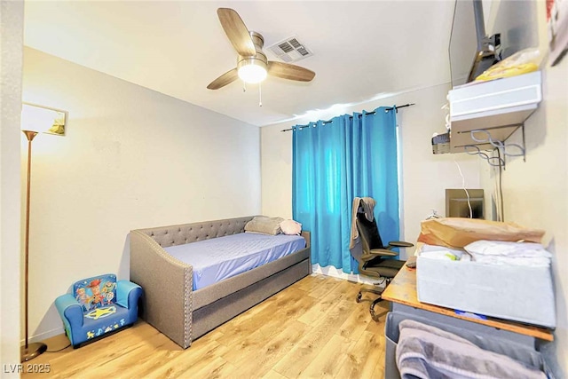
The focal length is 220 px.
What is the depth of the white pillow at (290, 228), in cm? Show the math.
Edges: (279, 227), (301, 227)
True size: about 34.0 cm
Size in pixels = 301 - 279 = 22 px
Depth = focal length * true size / size in pixels = 220 * 34.0 / 22 = 340.0 cm
